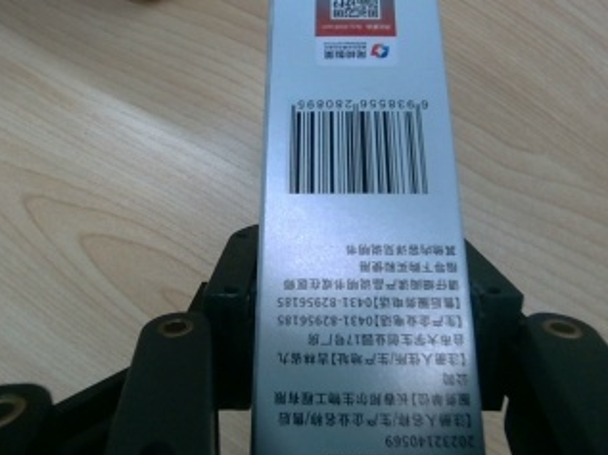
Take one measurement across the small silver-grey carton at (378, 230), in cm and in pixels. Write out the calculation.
Physical size ≈ 3.6 cm
Edges: (261, 230), (461, 230)
Apparent size = 461 − 261 = 200 px
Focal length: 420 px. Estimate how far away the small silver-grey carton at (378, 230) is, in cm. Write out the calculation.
Distance = focal length × physical size ÷ apparent size = 420 × 3.6 ÷ 200 = 7.6 cm
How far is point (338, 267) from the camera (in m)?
0.073
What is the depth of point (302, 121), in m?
0.081
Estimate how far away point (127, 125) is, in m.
0.173
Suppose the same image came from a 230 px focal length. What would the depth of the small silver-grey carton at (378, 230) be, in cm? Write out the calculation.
Distance = focal length × physical size ÷ apparent size = 230 × 3.6 ÷ 200 = 4.1 cm
